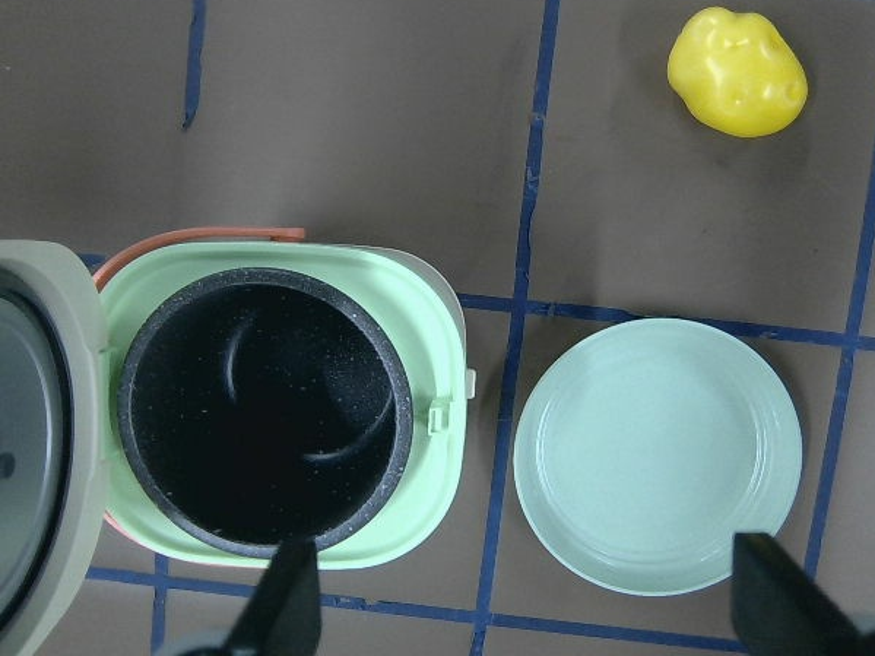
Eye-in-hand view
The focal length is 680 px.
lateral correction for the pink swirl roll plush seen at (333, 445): Not in frame
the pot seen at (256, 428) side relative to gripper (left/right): left
